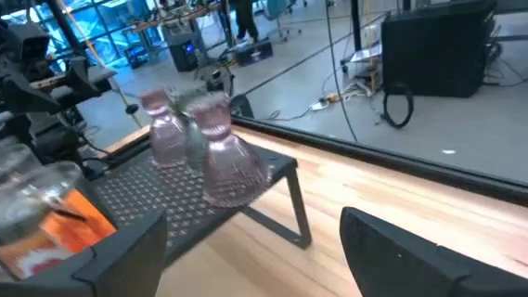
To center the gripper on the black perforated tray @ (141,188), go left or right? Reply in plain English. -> Measured against the claw, the black perforated tray @ (141,188) lies left.
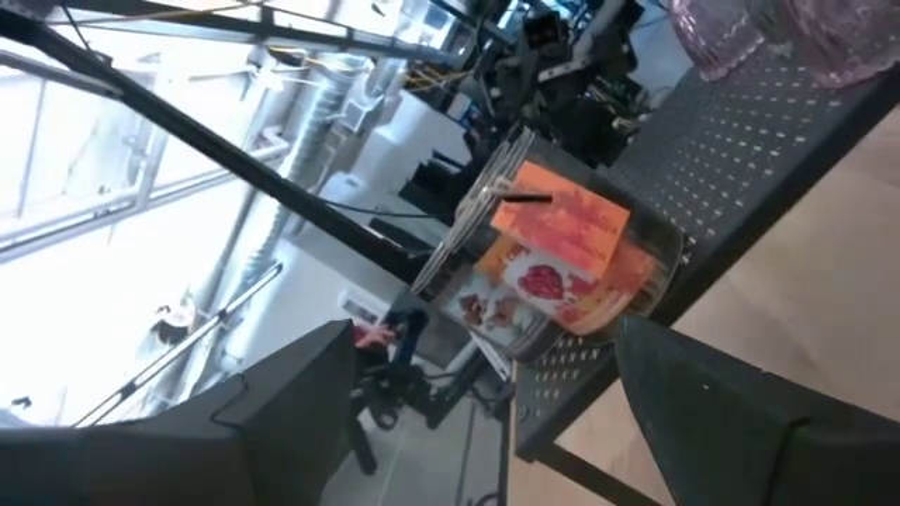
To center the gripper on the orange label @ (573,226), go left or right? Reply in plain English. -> Measured against the claw, the orange label @ (573,226) lies right.
